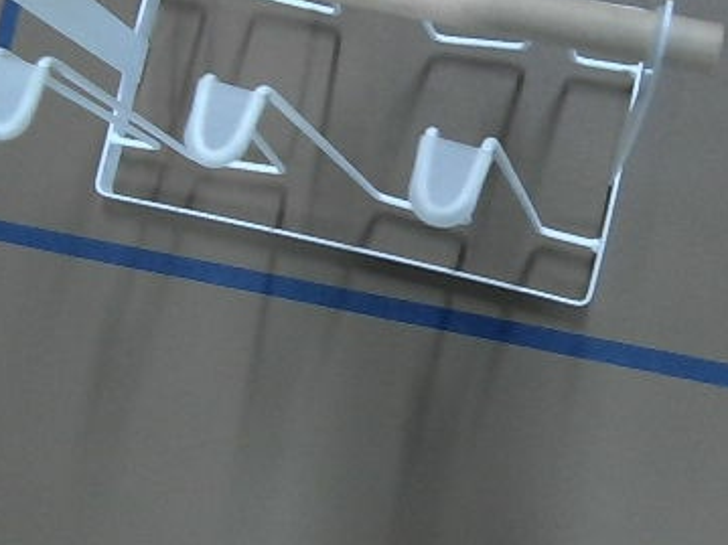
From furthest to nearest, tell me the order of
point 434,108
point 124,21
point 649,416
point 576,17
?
1. point 124,21
2. point 434,108
3. point 649,416
4. point 576,17

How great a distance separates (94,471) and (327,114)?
193mm

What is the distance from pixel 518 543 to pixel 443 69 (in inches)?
8.24

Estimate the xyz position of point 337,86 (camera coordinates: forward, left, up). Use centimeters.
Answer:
(42.7, 1.2, 8.6)

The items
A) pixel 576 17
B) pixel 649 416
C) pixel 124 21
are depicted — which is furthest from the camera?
pixel 124 21

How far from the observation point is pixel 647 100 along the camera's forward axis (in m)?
0.402

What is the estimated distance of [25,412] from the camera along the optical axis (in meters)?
0.444

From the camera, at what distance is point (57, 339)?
0.444 m

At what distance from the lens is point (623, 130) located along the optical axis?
1.321 ft

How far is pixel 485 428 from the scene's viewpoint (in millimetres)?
406

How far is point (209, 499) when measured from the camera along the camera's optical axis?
425 millimetres

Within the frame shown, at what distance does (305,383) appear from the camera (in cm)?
42.1

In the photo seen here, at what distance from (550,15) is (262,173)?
0.702 feet

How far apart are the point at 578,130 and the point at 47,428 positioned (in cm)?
27.6

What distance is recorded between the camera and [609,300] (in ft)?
1.308

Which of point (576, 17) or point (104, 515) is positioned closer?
point (576, 17)

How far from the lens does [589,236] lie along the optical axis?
15.83 inches

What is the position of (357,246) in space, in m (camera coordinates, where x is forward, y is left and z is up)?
(0.419, 0.003, 0.012)

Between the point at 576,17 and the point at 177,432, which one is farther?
the point at 177,432

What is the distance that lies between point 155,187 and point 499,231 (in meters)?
0.160

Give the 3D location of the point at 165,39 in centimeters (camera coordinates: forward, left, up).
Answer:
(44.2, 9.4, 11.0)

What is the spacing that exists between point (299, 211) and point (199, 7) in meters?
0.109

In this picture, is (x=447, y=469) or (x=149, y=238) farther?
(x=149, y=238)
